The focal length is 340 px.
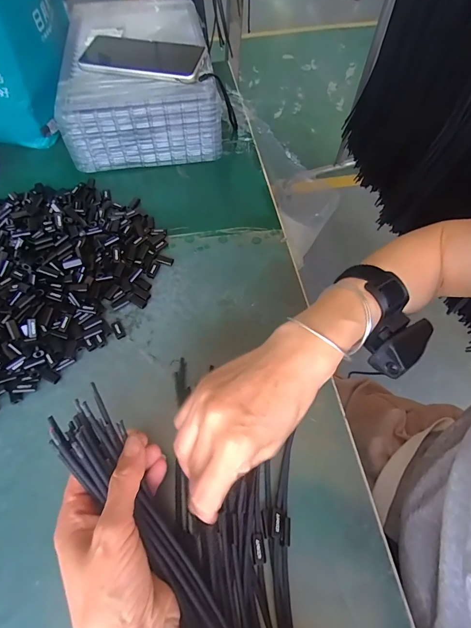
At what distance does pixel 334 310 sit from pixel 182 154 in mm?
343

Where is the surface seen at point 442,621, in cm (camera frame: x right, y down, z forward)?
(14.4, 21.4, 24.7)

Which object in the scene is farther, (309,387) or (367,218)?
(367,218)

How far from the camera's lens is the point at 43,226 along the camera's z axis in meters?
0.387

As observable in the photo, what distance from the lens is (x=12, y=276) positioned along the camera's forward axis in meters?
0.353

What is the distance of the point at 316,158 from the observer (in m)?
1.898

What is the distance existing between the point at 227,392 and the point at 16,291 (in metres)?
0.258

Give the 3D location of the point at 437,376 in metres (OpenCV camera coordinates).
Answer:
(0.626, 0.192, 1.073)

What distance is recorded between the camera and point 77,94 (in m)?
0.420

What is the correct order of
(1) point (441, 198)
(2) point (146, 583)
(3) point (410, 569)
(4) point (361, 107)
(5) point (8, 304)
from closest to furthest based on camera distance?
(2) point (146, 583) < (3) point (410, 569) < (5) point (8, 304) < (1) point (441, 198) < (4) point (361, 107)

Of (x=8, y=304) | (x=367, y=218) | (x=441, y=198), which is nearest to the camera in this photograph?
(x=8, y=304)

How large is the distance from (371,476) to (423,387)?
0.830 metres

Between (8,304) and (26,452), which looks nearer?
(26,452)

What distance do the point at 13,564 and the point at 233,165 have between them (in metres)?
0.506

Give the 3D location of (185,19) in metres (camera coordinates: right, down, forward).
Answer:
(-0.081, -0.477, 0.535)

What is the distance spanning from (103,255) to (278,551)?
32.8 cm

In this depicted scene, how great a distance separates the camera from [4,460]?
296mm

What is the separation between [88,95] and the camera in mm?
420

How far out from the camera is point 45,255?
366 mm

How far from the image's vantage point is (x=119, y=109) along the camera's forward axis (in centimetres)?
41.7

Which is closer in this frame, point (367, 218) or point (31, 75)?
point (31, 75)

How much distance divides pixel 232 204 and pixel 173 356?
0.792ft

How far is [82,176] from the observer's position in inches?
18.77
